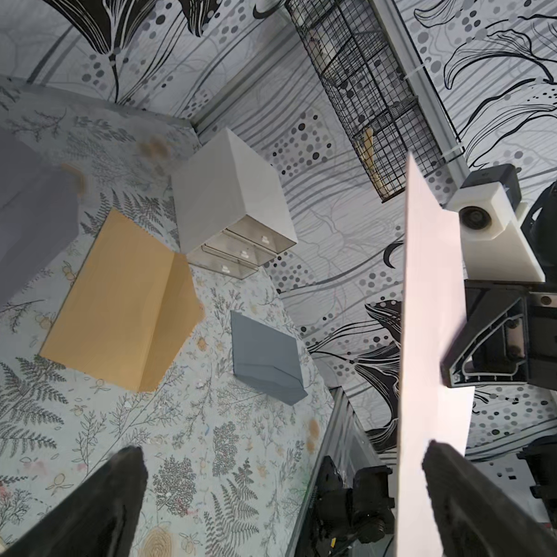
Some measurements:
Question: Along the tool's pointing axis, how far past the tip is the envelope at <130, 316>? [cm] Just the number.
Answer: 28.1

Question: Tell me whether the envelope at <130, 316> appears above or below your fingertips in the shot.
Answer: above

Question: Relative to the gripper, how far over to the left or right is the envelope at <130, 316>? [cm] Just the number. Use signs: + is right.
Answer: -19.4

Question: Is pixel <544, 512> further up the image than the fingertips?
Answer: no

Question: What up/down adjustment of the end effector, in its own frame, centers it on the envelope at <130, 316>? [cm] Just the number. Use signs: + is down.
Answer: 13.5

